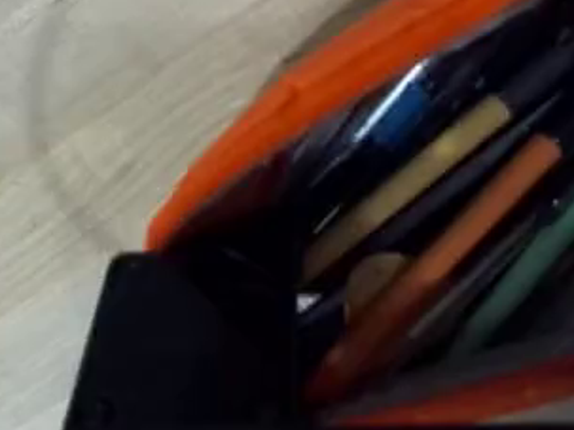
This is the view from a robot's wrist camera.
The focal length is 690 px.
camera range to the orange pen @ 432,266: 21.8 cm
range the orange pen @ 432,266 to the tan pen @ 413,180: 2.8 cm
the point at 550,224 vs the point at 42,61 nearer: The point at 550,224
the point at 107,8 range from camera: 24.9 cm
